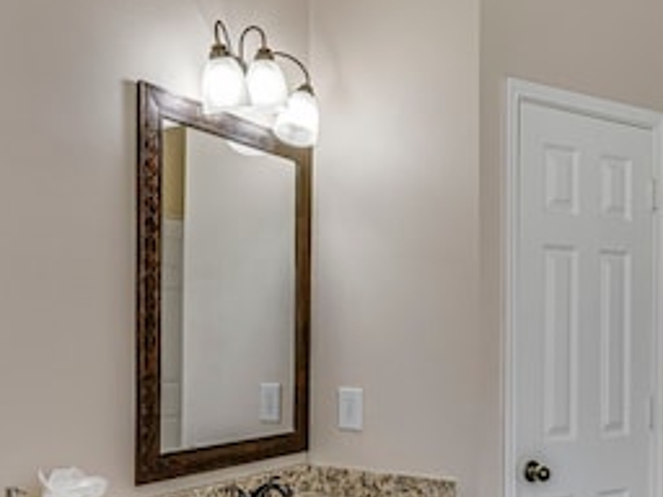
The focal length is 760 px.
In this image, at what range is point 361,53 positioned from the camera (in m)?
2.54

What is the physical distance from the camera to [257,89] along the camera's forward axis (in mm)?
2178

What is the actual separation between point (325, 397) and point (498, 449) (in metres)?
0.59

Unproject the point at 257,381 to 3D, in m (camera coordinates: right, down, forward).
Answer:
(-0.23, 0.42, 2.30)

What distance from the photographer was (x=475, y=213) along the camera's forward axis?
2.25 m

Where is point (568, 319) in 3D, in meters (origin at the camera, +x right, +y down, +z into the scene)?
(0.74, 0.23, 2.38)

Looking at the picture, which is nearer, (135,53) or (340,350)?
(135,53)

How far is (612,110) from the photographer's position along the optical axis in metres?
2.55

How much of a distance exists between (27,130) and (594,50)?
178cm

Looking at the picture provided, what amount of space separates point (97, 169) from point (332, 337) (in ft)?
3.15

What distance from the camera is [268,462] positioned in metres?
2.31

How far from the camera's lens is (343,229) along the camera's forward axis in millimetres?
2501

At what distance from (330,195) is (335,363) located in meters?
0.55

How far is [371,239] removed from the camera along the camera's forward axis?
2.44m

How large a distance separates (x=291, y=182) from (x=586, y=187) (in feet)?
3.08

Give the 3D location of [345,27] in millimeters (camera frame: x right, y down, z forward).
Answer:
(44, -706, 2585)

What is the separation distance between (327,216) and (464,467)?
91cm

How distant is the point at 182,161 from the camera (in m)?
2.11

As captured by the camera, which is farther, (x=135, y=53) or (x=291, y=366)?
(x=291, y=366)

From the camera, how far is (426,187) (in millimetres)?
2351
